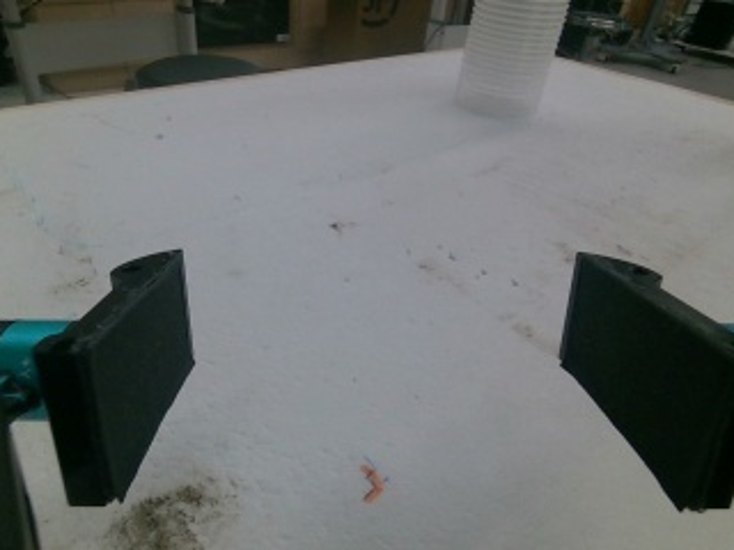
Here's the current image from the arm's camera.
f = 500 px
Operator: Guess how far the small orange scrap at pixel <375, 482> is from the lens. Give it in mm. No need to be exact. Reply in plain English.
Robot: About 142 mm.
Operator: how far away is the spot at pixel <432, 108> from the camera in this shot
Give it in mm. No need to be exact. Reply in plain English.
Robot: Somewhere near 422 mm.
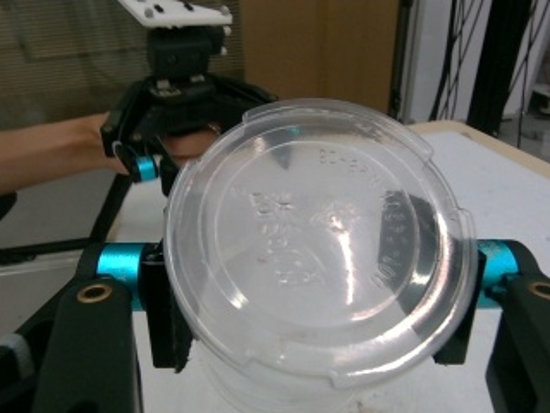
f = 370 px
Operator: Guess how far the spot at pixel <519, 203> is from the lens. Give it in mm. No need to be exact. Reply in plain English.
Robot: About 416 mm.
Operator: how far away is the spot at pixel <157, 143> from the camera in this shot
Give it in mm. No need to be exact. Reply in plain English.
Robot: Somewhere near 232 mm.
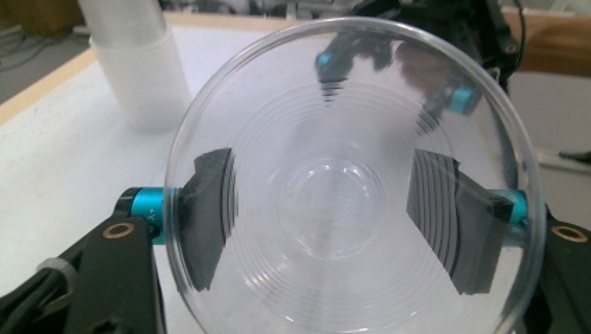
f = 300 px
Operator: Guess how far the spot at pixel <66, 202> is from the lens. Give it in mm. No need to be exact. Reply in plain English.
Robot: About 250 mm.
Operator: how far away is the spot at pixel <3, 178> from the camera in this shot
Give it in mm. No need to be exact. Reply in plain English.
Robot: Somewhere near 267 mm.
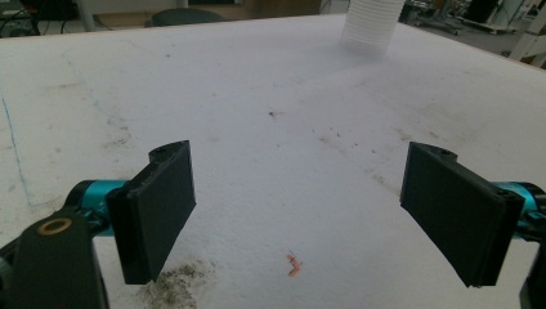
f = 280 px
Operator: Guess how far the small orange scrap at pixel <294, 265> is from the lens. Give it in mm. No need to be exact. Reply in plain English.
Robot: About 137 mm.
Operator: how far away is the spot at pixel <150, 205> from the camera in this shot
Give it in mm. No need to be exact. Reply in plain English.
Robot: Somewhere near 72 mm.
